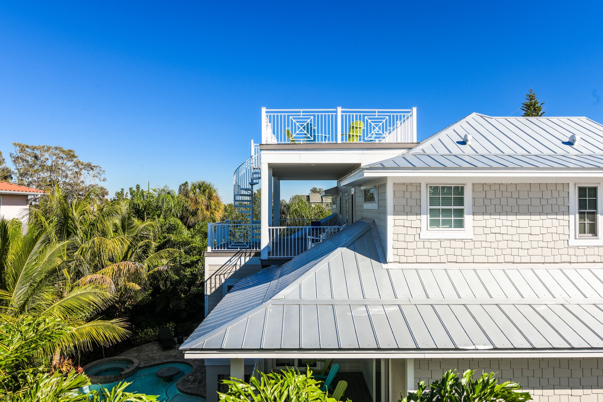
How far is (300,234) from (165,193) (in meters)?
15.2

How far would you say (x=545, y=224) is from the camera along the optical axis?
6555 millimetres

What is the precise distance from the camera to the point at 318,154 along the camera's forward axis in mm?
10141

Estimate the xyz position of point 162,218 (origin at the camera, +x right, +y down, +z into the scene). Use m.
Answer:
(-7.95, 0.99, 17.50)

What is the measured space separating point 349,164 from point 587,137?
6584 millimetres

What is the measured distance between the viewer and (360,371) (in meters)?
9.02

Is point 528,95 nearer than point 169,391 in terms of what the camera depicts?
No

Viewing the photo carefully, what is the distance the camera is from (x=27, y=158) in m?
31.8

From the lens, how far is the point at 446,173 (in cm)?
624

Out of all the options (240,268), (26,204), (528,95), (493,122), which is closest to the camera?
(493,122)

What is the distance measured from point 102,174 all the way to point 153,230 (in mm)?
28522

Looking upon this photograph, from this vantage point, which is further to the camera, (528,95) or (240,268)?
(528,95)

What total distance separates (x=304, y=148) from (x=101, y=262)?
8.29 m

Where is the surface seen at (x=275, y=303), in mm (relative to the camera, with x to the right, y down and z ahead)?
(-502, 1953, 5848)

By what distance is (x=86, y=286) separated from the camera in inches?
294

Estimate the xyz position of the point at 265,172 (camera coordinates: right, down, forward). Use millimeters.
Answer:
(-1190, -956, 10133)

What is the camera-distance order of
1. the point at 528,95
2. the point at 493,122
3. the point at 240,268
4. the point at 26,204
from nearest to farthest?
the point at 493,122 < the point at 240,268 < the point at 26,204 < the point at 528,95

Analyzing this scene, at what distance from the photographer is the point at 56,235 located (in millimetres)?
10758

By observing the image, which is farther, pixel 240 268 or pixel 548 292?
pixel 240 268

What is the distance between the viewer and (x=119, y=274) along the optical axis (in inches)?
427

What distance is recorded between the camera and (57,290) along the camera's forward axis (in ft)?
24.8

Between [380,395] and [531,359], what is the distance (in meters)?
3.02

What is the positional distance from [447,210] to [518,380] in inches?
128
